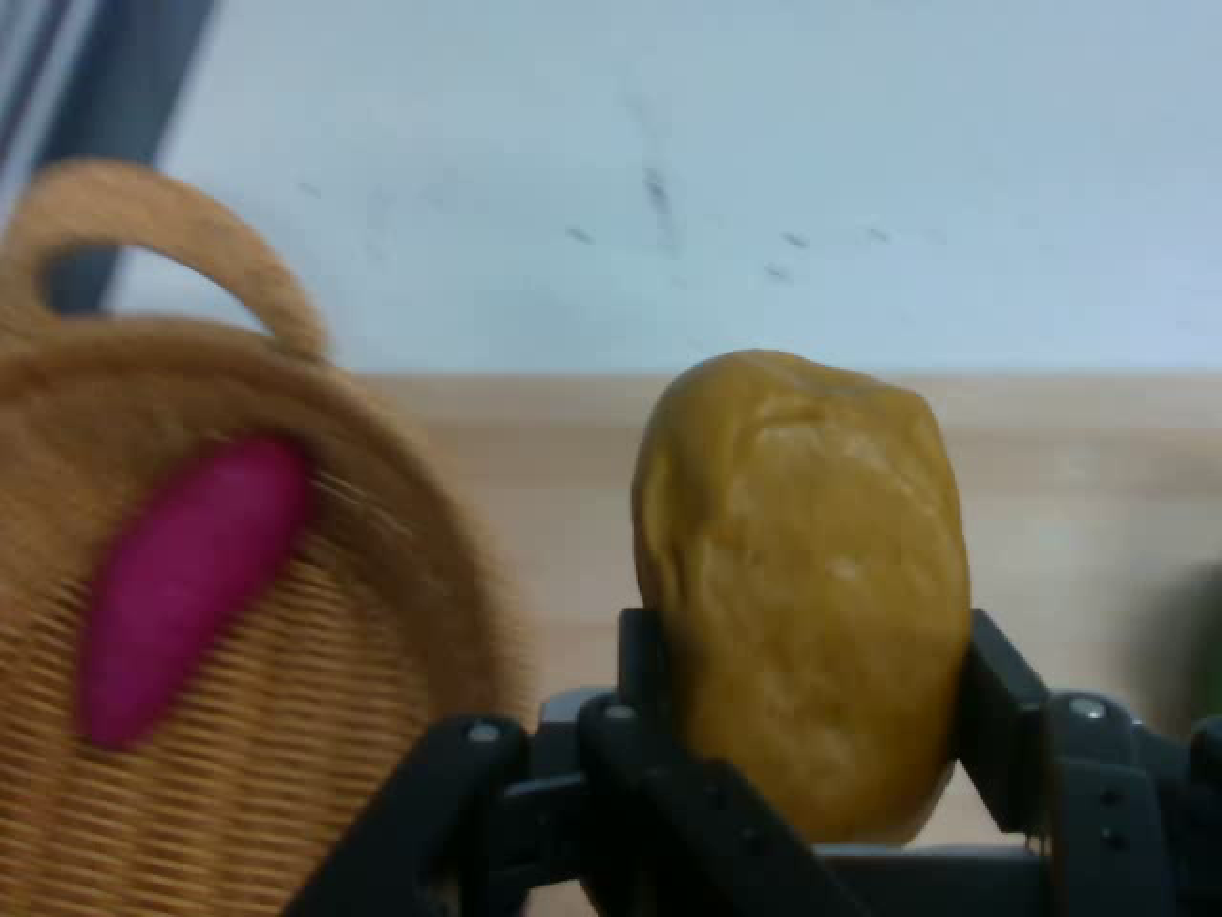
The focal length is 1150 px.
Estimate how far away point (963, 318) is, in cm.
41.6
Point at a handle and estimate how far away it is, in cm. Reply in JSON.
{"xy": [86, 201], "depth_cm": 31.5}
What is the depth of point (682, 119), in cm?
46.4
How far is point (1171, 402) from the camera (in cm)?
38.8
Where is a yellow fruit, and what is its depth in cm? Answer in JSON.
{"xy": [804, 558], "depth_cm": 15.7}
